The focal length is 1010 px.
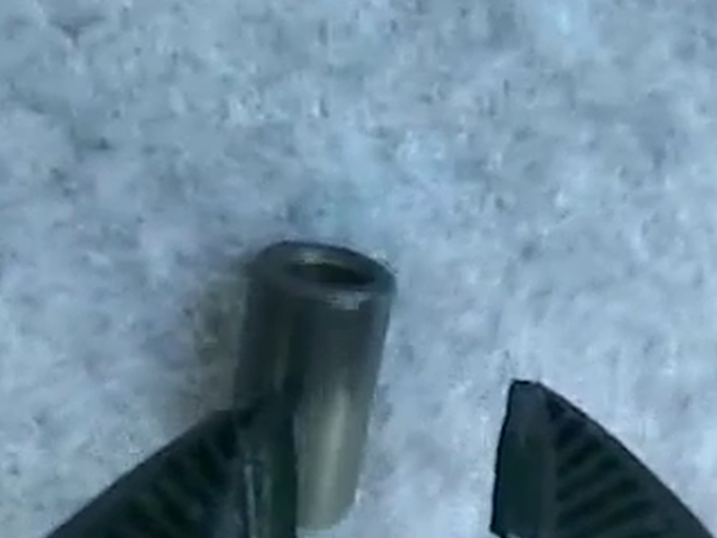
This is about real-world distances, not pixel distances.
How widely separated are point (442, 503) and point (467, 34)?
0.066m

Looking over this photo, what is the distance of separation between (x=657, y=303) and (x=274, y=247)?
0.166 feet

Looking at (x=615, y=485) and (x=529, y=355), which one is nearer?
(x=615, y=485)

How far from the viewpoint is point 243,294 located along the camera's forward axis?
0.435 ft

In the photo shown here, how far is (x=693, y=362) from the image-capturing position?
0.134 m

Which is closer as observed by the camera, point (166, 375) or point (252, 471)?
point (252, 471)

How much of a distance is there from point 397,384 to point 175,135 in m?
0.044

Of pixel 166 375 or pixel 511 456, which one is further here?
pixel 166 375

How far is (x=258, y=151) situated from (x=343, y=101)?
0.012m

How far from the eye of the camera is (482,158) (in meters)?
0.125

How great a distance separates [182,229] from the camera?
0.426 ft

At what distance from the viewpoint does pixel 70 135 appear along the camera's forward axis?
0.126 meters

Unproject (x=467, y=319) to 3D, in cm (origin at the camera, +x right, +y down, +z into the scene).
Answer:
(1.4, 0.7, 13.3)

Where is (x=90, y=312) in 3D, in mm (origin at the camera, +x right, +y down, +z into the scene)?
(-35, 6, 134)

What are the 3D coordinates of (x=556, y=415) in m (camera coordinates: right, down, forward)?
(0.023, 0.017, 0.117)

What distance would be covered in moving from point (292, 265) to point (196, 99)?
23 mm

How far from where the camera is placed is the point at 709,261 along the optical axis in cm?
12.9

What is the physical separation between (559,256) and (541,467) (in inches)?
1.24

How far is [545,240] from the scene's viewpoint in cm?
12.9

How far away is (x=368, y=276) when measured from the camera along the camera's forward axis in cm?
12.5

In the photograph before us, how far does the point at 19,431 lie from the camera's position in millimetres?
141
